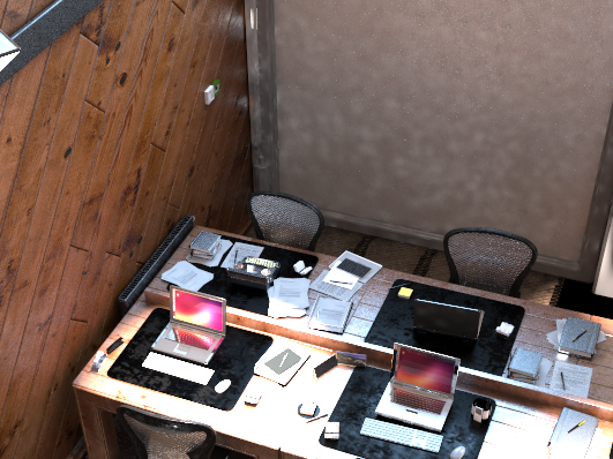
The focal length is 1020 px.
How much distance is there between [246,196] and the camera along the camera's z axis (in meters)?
8.49

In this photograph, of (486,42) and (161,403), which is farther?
(486,42)

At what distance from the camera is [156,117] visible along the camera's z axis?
6656 millimetres

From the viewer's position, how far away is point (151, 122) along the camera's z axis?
661cm

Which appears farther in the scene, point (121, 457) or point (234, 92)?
point (234, 92)

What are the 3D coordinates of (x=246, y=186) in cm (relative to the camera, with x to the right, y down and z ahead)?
(-49, -35, 842)

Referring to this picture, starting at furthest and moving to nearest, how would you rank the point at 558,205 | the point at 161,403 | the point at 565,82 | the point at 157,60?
the point at 558,205
the point at 565,82
the point at 157,60
the point at 161,403

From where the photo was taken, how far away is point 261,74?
26.0 feet

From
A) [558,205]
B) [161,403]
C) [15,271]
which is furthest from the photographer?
[558,205]

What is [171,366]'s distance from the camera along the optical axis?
6.14 m

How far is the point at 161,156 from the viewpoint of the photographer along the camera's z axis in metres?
6.83

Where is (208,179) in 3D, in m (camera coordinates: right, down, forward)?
(-0.73, -0.37, 7.66)

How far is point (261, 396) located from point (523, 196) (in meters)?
2.86

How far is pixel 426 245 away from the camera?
8289 millimetres

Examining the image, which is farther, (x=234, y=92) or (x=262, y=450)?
(x=234, y=92)

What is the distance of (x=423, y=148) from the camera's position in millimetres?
7860

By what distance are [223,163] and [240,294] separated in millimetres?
1501

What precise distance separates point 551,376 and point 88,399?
9.03 feet

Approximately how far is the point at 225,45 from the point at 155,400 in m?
2.79

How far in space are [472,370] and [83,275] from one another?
2.39 metres

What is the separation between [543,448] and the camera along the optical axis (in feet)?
18.6

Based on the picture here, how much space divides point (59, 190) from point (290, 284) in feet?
5.78

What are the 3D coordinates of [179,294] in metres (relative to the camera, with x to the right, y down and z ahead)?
(-0.79, 0.41, 6.36)
